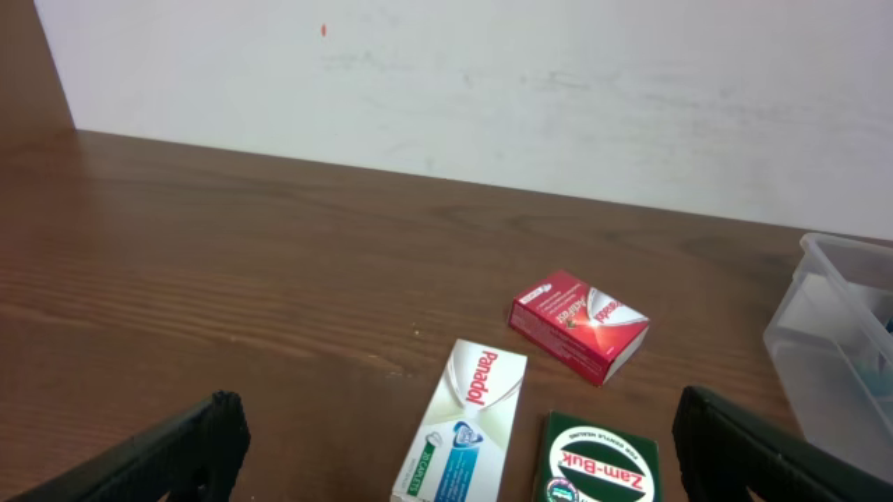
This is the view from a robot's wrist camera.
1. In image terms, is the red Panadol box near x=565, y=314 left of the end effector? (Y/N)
N
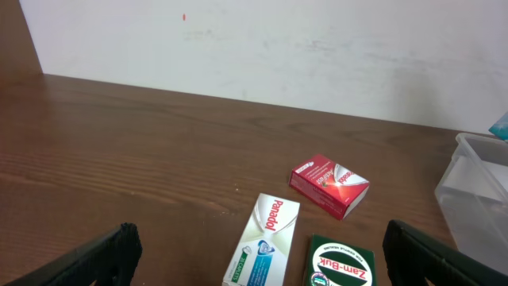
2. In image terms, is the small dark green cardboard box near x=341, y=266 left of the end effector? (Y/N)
N
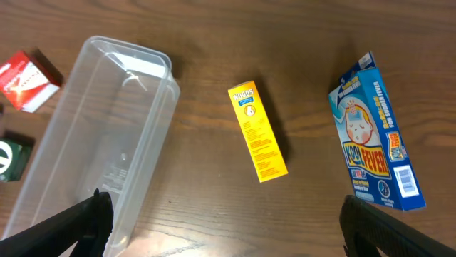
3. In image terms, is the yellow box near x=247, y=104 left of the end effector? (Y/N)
N
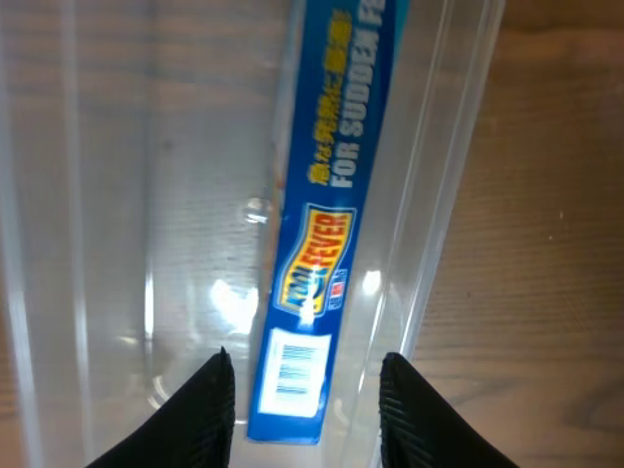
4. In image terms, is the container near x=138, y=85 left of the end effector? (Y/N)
Y
